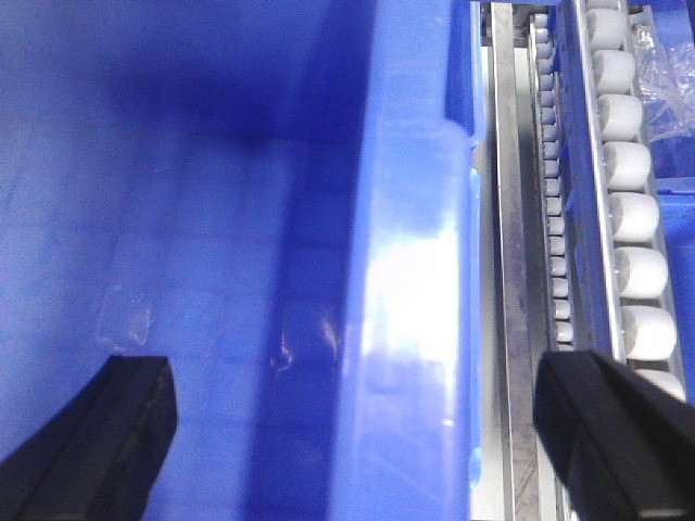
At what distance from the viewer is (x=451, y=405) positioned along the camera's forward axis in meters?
0.11

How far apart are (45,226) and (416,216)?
0.782 feet

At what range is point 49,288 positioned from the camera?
27.4 centimetres

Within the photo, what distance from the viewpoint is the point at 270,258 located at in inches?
11.07

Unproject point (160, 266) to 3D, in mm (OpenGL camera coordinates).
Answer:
(-98, -14, -279)

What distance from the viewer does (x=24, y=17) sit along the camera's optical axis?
0.24m

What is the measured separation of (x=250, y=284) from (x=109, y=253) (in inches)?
2.97

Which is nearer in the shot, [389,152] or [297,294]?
[389,152]

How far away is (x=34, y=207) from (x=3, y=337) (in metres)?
0.07

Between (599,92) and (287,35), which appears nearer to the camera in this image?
(287,35)

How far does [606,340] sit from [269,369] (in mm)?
189

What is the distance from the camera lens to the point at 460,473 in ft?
0.36

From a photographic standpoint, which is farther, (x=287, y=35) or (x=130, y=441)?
(x=287, y=35)

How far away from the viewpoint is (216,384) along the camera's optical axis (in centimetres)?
26.0

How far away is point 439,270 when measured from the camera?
4.70 inches

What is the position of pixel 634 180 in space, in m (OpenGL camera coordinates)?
(0.174, 0.036, -0.335)

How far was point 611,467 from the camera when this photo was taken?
80mm

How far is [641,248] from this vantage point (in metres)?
0.32

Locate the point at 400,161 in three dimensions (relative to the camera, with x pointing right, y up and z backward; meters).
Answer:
(0.012, 0.018, -0.127)

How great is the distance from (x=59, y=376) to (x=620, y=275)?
11.99 inches

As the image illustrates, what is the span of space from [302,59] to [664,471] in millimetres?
214

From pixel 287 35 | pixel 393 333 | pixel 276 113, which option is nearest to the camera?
pixel 393 333

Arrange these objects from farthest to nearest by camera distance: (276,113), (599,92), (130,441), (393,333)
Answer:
(599,92)
(276,113)
(393,333)
(130,441)
